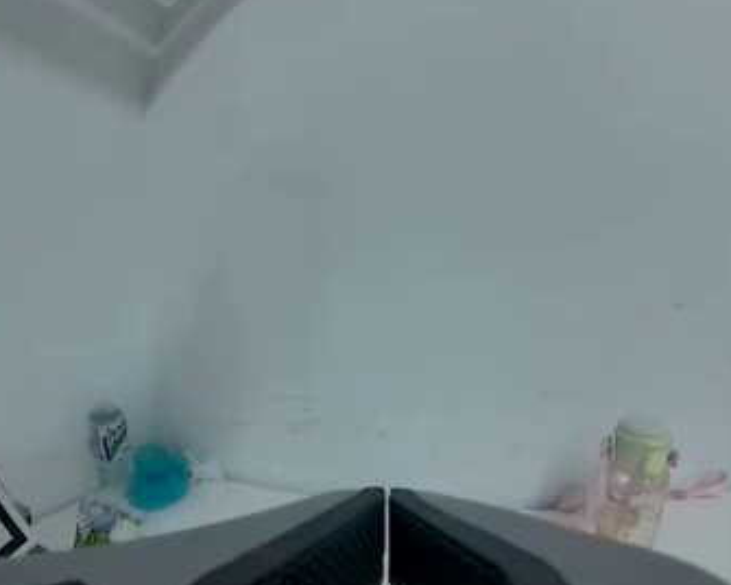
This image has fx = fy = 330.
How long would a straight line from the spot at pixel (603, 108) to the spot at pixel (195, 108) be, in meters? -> About 0.752 meters
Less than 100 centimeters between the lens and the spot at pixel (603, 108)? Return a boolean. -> True
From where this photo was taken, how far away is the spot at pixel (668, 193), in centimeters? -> About 37.3 centimeters
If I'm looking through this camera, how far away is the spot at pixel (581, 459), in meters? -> About 0.396 meters
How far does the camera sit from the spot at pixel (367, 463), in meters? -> About 0.493 meters
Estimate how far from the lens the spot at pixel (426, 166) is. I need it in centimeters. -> About 48.2 centimeters
